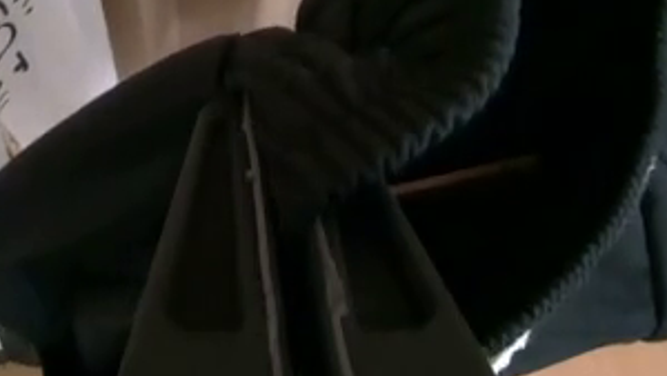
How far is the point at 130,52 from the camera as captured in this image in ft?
3.046

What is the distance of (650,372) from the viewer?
53.76 inches

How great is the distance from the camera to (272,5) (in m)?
1.051

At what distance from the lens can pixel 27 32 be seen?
23.96 inches
